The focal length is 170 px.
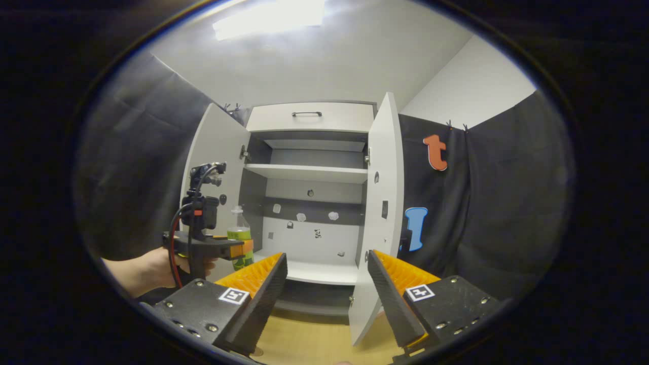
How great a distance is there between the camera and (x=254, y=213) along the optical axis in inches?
27.65

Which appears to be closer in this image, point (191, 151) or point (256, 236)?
point (191, 151)

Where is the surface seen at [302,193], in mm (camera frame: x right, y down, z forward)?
(-114, 44, 829)

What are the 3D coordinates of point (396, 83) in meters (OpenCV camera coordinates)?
(1.052, -1.715, 1.761)

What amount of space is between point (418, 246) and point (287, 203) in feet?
2.773

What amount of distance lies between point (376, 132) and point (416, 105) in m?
2.273

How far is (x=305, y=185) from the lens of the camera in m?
0.833

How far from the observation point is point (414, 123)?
941 mm

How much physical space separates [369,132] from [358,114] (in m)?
0.113

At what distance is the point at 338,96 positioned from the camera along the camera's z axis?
2224 millimetres

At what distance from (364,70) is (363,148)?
5.920 feet

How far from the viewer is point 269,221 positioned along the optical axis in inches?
32.15

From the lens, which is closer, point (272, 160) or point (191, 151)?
point (191, 151)

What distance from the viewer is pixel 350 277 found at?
0.572m

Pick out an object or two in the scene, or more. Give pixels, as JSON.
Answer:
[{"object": "bottle", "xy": [238, 223]}]

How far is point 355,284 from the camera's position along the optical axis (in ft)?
1.697

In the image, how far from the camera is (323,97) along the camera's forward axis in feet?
7.386

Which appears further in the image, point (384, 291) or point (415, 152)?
point (415, 152)
